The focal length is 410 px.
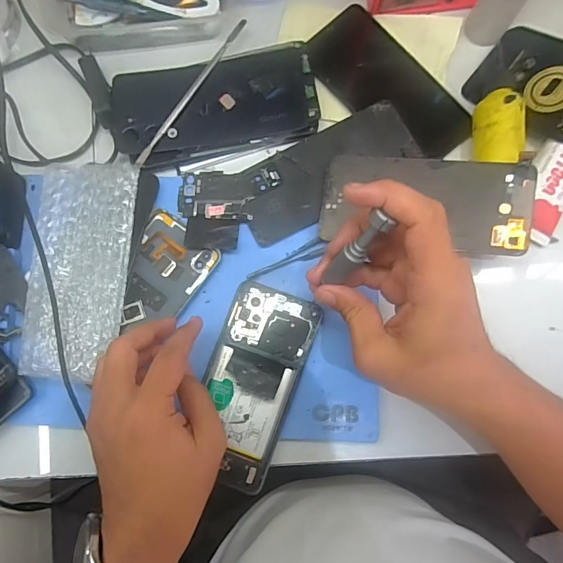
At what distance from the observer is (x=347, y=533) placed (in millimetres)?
316

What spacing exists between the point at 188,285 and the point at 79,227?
0.320ft

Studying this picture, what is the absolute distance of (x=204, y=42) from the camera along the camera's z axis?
0.396 m

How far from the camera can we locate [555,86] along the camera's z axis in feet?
1.249

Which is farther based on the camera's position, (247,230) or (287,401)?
(247,230)

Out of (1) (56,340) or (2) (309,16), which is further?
(2) (309,16)

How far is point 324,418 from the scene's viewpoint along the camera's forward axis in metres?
0.324

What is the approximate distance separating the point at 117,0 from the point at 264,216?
0.230m

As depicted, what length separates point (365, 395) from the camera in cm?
33.1

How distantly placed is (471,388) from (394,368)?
0.046m

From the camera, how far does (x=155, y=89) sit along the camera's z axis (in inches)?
14.70

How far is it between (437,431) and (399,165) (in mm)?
215

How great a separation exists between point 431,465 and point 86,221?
440mm

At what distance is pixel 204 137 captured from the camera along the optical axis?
365mm

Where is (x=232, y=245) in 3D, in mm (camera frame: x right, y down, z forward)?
(-42, -28, 343)

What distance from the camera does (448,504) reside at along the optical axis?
0.454 meters

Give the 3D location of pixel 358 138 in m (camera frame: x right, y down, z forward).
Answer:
(0.063, -0.118, 0.373)

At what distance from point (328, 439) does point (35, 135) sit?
14.41 inches

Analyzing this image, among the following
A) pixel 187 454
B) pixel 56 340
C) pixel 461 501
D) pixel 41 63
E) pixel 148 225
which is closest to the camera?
pixel 187 454

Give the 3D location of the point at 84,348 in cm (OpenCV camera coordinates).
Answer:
(-15.1, 5.2, 29.3)

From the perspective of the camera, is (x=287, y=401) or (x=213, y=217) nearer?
(x=287, y=401)

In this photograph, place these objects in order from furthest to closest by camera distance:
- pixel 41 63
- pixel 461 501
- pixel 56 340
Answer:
pixel 461 501, pixel 41 63, pixel 56 340

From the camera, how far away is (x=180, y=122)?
0.365 metres
